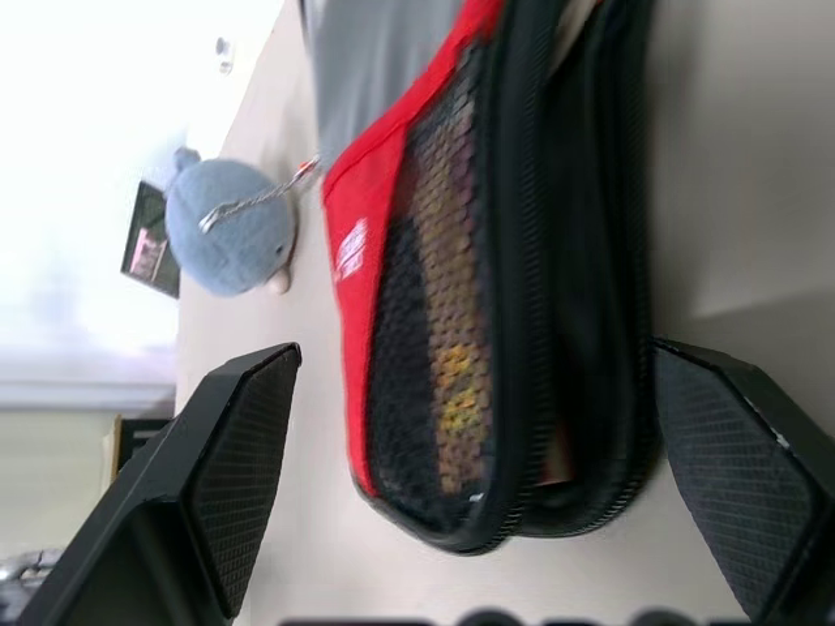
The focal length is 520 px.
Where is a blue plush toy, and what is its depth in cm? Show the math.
Location: (230, 222)
Endpoints: (229, 294), (242, 163)
Apparent size = sqrt((242 - 229)^2 + (294 - 163)^2) = 132 px
Real size ≈ 8.2 cm
Distance = focal length * real size / apparent size = 520 * 8.2 / 132 = 32.3 cm
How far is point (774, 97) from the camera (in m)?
0.091
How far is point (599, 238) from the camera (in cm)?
10.6
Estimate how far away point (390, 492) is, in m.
0.142
